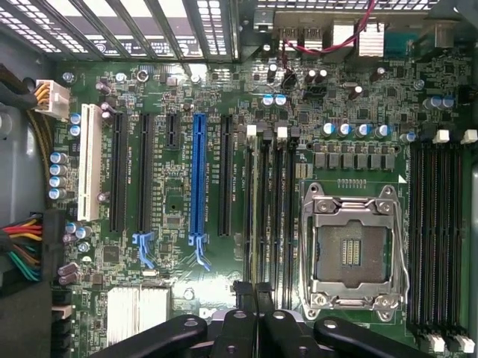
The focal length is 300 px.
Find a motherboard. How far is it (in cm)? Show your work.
Pixel: (304, 177)
Endpoints: (55, 205), (470, 204)
Size in pixels = √((470 − 55)² + (205 − 204)²) = 415 px
Actual size ≈ 31.5 cm
Depth = focal length × actual size ÷ size in pixels = 300 × 31.5 ÷ 415 = 22.8 cm
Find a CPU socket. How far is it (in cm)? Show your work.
Pixel: (352, 268)
Endpoints: (353, 309), (356, 197)
Size in pixels = √((356 − 353)² + (309 − 197)²) = 112 px
Actual size ≈ 8.3 cm
Depth = focal length × actual size ÷ size in pixels = 300 × 8.3 ÷ 112 = 22.2 cm
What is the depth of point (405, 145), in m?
0.222
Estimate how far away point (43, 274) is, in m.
0.203
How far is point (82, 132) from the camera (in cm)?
21.2
